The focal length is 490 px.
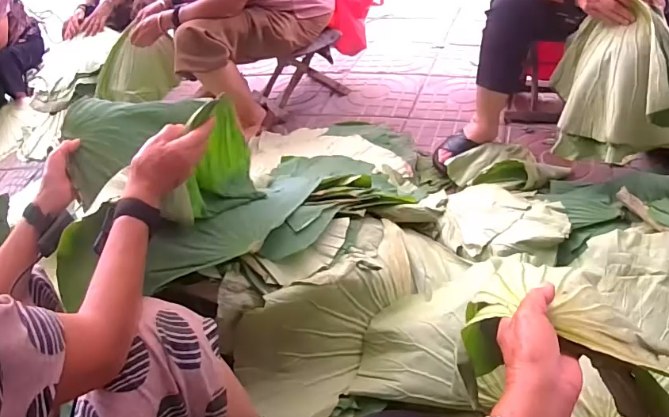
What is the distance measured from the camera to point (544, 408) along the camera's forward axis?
284 millimetres

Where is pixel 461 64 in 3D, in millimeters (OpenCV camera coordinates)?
(444, -540, 1707)

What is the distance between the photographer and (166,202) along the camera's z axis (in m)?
0.655

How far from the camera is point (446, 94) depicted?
5.046ft

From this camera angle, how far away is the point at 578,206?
2.991ft

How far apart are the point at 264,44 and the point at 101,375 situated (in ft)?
3.576

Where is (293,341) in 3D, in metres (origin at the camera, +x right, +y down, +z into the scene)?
(-0.074, 0.214, 0.780)

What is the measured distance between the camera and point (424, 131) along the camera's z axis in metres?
1.390

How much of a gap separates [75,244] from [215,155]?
0.256 metres

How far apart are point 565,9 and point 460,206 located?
0.497 m

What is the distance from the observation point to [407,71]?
1709 millimetres

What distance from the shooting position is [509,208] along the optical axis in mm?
926

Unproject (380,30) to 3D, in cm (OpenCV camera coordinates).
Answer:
(16.0, -77.4, 202.3)

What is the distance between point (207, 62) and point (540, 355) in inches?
46.70

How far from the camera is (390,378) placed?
2.497 ft

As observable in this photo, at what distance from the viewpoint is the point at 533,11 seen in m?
0.993
